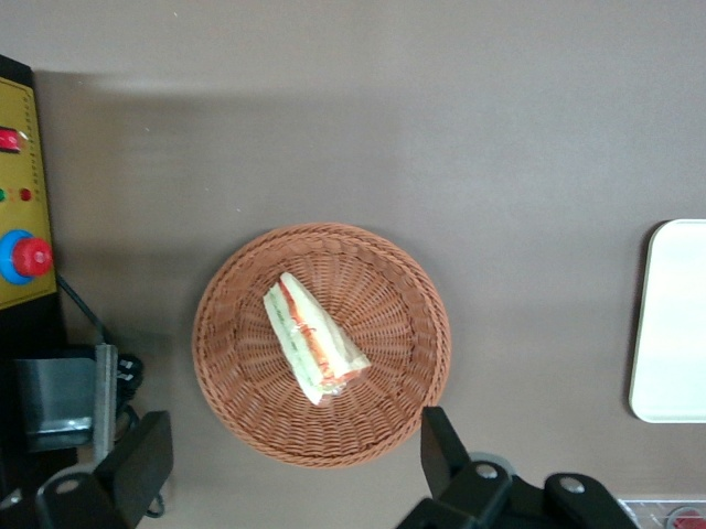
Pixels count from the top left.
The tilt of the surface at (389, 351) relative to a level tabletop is 4°.
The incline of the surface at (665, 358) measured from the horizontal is 0°.
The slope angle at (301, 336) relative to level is 42°.
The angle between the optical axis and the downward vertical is 8°.
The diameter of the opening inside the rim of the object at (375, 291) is 0.27 meters.
